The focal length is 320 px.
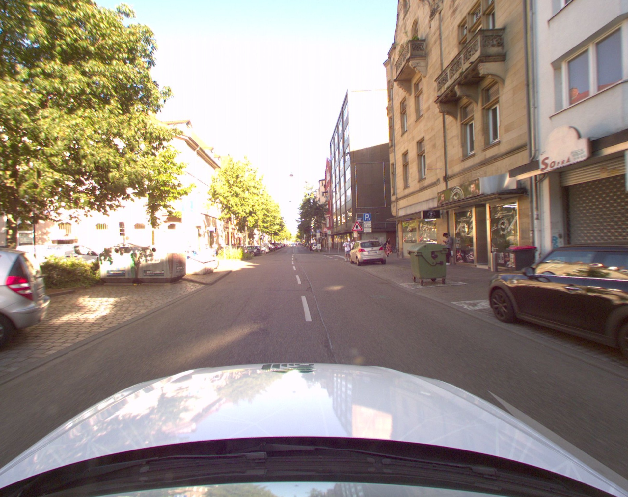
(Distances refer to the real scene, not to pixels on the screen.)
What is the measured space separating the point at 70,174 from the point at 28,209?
14.7 ft

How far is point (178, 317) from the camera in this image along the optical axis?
6.53 m

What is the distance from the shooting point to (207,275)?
14816 mm

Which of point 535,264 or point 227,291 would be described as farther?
point 227,291

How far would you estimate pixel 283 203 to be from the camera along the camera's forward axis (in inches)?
2372

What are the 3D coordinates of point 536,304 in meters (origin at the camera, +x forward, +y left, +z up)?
(5.41, -3.44, -0.87)

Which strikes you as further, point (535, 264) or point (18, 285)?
point (535, 264)

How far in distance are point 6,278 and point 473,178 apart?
649 inches

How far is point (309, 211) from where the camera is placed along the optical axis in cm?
5810

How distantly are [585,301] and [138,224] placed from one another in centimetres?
3218

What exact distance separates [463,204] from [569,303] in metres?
11.2

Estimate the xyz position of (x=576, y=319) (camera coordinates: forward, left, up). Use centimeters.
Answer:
(468, -348, -93)

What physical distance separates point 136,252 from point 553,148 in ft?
46.1

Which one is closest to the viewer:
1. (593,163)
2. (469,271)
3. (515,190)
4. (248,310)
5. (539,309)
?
(539,309)

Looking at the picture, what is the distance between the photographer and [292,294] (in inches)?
377

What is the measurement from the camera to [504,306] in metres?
6.32

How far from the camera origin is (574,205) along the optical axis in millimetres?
11069

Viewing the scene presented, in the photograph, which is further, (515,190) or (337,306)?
(515,190)

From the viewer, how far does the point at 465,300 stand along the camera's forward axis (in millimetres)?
8293

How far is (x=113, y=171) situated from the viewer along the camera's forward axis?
7.79 m

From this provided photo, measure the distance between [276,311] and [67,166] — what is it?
20.9ft

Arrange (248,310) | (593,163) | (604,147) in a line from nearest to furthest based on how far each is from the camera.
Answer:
(248,310), (604,147), (593,163)

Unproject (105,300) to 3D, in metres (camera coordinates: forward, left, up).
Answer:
(8.52, 5.92, -1.45)
